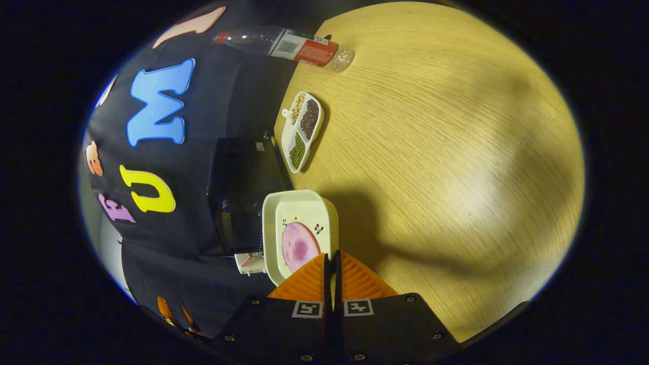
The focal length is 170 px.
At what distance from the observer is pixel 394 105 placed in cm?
14.2

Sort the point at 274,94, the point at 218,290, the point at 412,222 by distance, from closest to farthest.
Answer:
the point at 412,222 → the point at 274,94 → the point at 218,290

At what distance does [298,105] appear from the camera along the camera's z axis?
31.6cm

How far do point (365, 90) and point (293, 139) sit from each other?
0.656 feet

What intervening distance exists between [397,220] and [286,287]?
0.383 feet

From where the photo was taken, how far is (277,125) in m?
0.512

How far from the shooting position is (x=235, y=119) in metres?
0.464

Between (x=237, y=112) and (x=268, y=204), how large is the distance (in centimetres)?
40.6

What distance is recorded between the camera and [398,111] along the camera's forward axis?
14.0 centimetres

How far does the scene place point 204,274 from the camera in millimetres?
695

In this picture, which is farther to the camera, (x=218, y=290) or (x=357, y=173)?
(x=218, y=290)

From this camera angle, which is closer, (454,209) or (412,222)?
(454,209)

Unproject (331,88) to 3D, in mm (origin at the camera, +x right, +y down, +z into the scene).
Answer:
(11, -174, 236)

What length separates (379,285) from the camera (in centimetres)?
8.1

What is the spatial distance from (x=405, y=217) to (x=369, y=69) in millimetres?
201

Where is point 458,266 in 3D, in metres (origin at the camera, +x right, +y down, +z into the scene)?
(0.106, 0.076, 0.086)

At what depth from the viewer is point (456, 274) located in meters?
0.085

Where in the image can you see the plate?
[299, 202]
